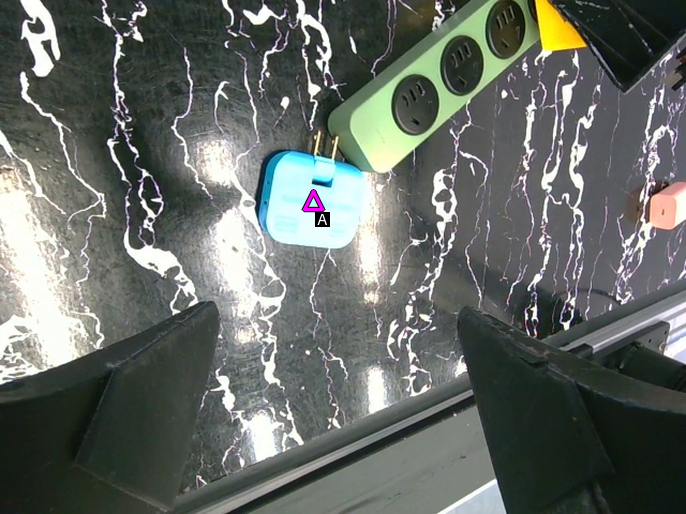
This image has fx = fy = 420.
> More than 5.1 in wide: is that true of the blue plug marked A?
no
